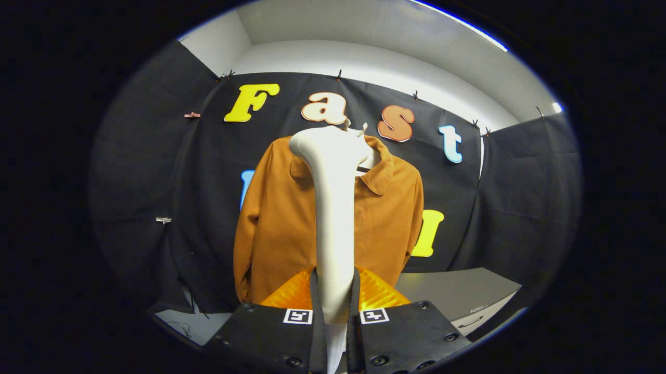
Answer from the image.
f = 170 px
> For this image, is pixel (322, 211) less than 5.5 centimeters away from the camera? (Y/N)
N.
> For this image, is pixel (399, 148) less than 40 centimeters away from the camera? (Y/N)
N.
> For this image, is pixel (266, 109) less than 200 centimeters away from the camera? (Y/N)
Y.
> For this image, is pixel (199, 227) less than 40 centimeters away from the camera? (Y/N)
N.
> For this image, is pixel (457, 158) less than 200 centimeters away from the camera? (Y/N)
Y.
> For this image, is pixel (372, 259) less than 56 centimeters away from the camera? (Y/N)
Y.
